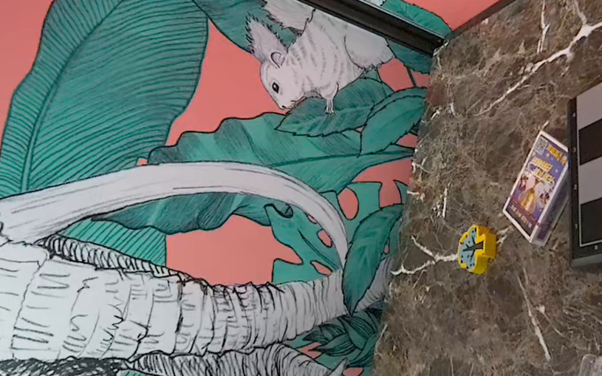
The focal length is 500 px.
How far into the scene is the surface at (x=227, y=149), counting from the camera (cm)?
Around 76.3 centimeters.
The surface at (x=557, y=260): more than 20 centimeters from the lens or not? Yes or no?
Yes.
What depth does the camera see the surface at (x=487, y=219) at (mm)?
Around 537 millimeters.
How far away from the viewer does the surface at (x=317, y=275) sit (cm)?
Around 78.3 centimeters.
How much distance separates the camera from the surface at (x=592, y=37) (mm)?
Around 427 millimeters.
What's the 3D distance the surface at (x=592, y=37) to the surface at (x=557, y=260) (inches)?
Around 8.1 inches.
